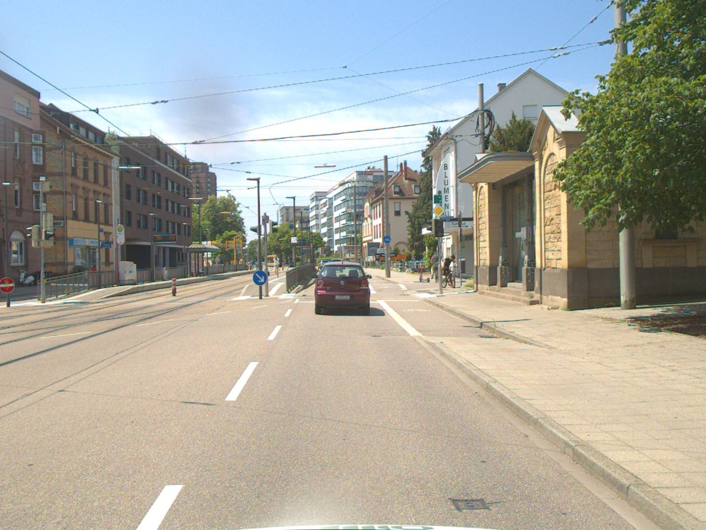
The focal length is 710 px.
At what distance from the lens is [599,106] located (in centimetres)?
1343

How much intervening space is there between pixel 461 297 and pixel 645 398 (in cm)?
1776

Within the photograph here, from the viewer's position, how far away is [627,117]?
13051mm

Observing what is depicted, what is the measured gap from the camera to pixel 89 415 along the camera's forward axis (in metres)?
7.00

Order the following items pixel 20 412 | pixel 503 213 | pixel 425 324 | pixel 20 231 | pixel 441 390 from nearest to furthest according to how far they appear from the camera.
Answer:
pixel 20 412 < pixel 441 390 < pixel 425 324 < pixel 503 213 < pixel 20 231

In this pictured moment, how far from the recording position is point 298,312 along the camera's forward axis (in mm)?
20528

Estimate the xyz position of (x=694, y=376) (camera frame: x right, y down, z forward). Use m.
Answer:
(4.01, 1.24, 8.44)

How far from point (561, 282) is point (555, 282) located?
2.01ft

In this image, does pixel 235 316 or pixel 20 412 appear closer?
pixel 20 412

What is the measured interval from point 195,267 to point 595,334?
59388 mm

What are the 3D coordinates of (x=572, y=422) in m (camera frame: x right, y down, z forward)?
(1.93, 1.31, 6.32)

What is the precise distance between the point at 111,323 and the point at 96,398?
35.5ft

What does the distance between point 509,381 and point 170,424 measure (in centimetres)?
396

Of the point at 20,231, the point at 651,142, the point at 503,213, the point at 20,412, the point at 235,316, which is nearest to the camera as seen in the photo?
the point at 20,412

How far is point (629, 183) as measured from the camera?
12642 millimetres

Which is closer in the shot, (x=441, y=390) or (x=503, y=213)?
(x=441, y=390)

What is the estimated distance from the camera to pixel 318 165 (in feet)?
185

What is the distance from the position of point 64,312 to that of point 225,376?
16.1 metres

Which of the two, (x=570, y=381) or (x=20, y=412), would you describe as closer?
(x=20, y=412)

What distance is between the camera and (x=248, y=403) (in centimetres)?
737

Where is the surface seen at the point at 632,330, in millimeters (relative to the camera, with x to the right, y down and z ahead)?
(5157, 1153, 13288)

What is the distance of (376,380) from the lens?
29.3 feet

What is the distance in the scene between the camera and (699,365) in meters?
9.08
